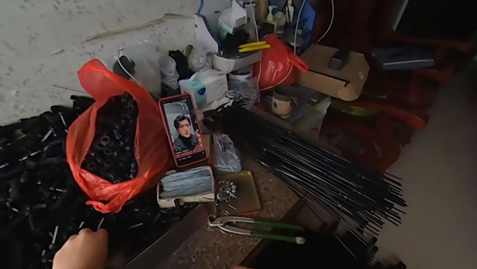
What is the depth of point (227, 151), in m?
0.60
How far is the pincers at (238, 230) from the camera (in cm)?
48.3
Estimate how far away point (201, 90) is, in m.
0.76
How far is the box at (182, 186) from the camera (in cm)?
54.7
